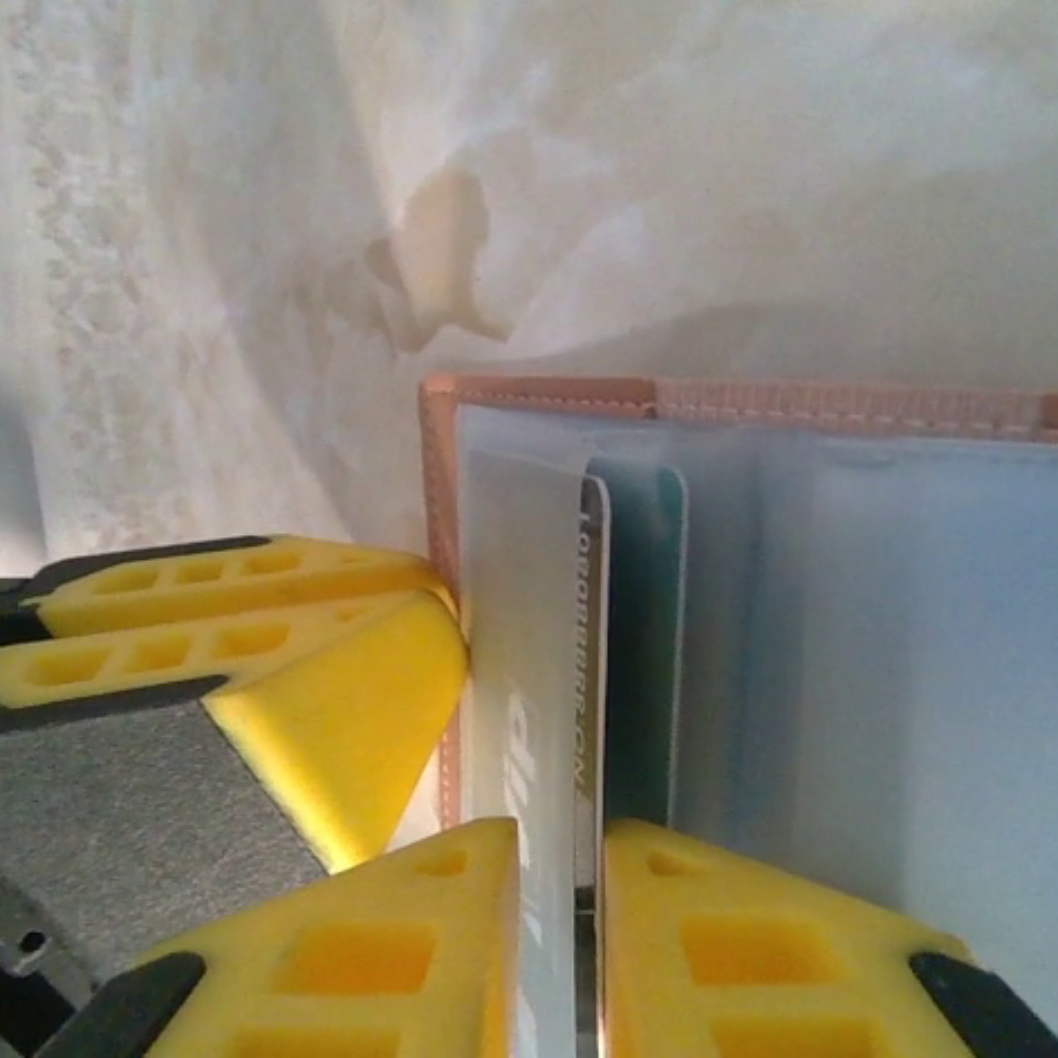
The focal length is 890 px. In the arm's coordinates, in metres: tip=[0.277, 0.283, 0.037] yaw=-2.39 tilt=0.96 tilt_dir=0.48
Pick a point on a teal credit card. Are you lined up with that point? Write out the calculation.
Teal credit card: pixel (646, 492)
Where the gripper would land if lowered straight down: (589, 850)
Offset right in the picture ≈ -0.001 m
Offset up in the picture ≈ 0.038 m
Picture right, in the arm's axes = (cos(yaw), sin(yaw)) = (cos(-2.39), sin(-2.39)) = (-0.731, -0.683)
Picture up, in the arm's axes = (-sin(yaw), cos(yaw)) = (0.683, -0.731)
Move = offset right · picture right + offset up · picture up = -0.001 · (-0.731, -0.683) + 0.038 · (0.683, -0.731) = (0.027, -0.027) m
Target = tip + move = (0.277, 0.283) + (0.027, -0.027) = (0.304, 0.256) m
Distance to move = √(0.027² + (-0.027)²) = 0.038 m
Lined up (within 0.02 m)? 0.038 ≥ 0.02, so no
